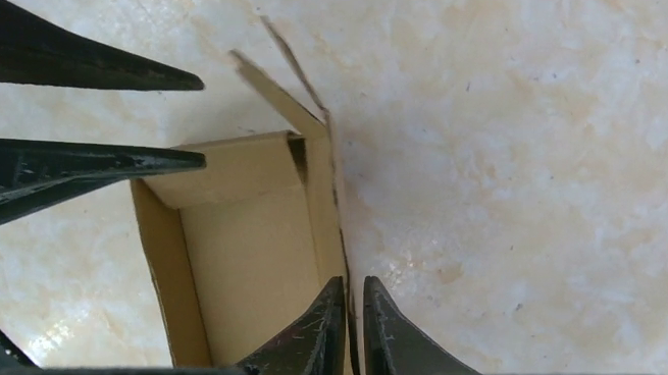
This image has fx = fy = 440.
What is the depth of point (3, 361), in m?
0.313
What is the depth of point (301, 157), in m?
0.264
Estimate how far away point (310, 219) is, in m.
0.299
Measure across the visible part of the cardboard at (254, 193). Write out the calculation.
Physical size: about 11.9 cm
Edge pixels: (136, 217), (335, 177)
Size in the image = sqrt((335 - 136)^2 + (217 - 177)^2) = 203 px
